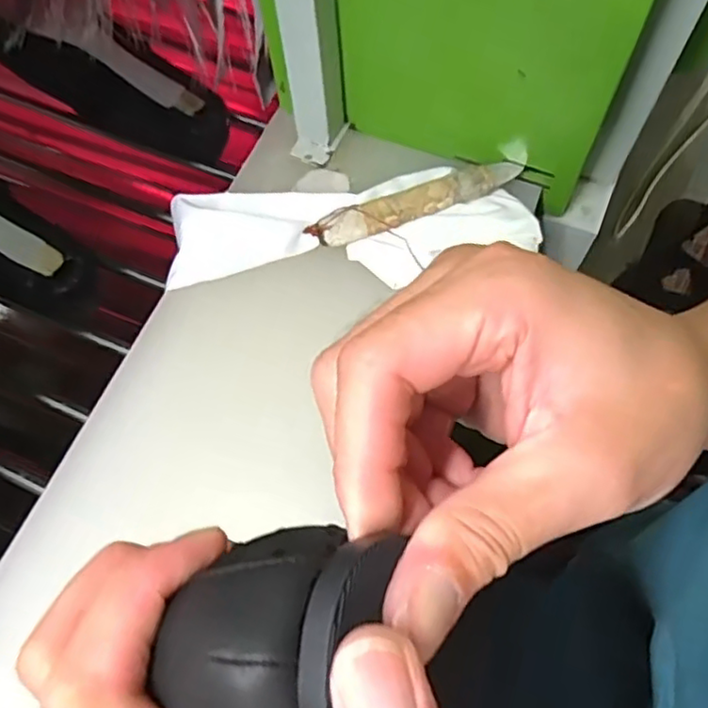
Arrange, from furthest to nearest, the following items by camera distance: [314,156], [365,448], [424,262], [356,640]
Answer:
[314,156], [424,262], [365,448], [356,640]

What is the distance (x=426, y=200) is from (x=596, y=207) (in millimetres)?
158

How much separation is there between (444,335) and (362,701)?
86 mm

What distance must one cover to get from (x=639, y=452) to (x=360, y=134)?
43.7cm

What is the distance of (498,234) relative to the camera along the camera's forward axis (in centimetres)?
47.6

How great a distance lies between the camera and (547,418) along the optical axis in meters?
0.176

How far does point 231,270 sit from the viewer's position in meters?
0.496

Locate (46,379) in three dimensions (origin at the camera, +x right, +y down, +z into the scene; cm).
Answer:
(-36.0, 3.0, 75.9)

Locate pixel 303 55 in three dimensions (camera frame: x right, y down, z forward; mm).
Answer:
(-36, -211, 458)

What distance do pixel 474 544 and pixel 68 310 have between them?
478 mm

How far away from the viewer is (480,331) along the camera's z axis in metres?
0.167

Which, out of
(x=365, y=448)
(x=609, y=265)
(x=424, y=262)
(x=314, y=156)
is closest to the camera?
(x=365, y=448)

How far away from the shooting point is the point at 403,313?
0.558 feet

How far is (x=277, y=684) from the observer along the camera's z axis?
143 millimetres

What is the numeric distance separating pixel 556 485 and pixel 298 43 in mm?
387

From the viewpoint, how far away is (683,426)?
7.04 inches

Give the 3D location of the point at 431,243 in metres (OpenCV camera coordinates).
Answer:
(0.058, -0.082, 0.480)

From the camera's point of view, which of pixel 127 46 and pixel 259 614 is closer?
pixel 259 614

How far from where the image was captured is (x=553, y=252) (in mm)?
561

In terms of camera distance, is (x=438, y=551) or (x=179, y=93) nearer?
(x=438, y=551)

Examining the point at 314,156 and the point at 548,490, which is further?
the point at 314,156

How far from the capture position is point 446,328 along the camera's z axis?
167mm
